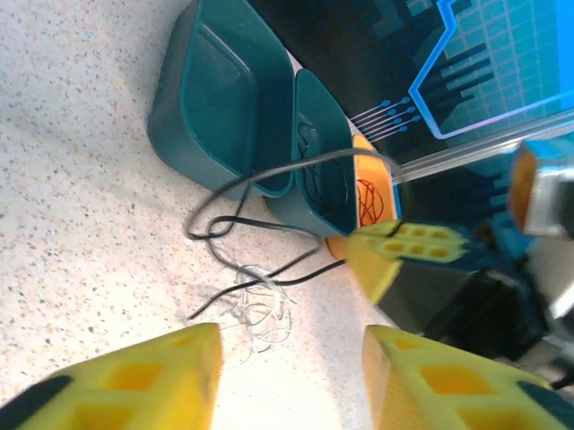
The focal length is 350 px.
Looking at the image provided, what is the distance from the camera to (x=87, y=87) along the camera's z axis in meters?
0.296

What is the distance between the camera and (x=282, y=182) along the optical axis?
40.0cm

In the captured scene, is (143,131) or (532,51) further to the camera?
(532,51)

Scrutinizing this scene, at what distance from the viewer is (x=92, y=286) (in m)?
0.260

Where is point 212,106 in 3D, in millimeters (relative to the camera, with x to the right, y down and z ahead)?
(-90, -130, 418)

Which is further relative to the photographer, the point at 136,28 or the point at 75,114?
the point at 136,28

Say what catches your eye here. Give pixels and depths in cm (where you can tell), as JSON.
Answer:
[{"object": "table", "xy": [255, 304], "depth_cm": 39.8}, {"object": "black cable", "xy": [268, 171]}]

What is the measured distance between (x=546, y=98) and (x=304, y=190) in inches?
24.72

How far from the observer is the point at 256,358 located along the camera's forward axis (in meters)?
0.378

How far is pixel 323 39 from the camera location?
0.627 meters

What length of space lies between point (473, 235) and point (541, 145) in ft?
0.217

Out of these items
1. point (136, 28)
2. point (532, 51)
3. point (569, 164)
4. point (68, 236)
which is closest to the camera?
point (569, 164)

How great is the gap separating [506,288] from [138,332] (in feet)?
0.851

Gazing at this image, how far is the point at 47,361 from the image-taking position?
225mm

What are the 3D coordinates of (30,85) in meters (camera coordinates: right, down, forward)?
(-0.193, -0.097, 0.259)

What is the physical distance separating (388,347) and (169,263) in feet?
0.907

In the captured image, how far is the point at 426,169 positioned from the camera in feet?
3.161

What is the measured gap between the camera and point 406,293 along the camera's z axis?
0.190 meters
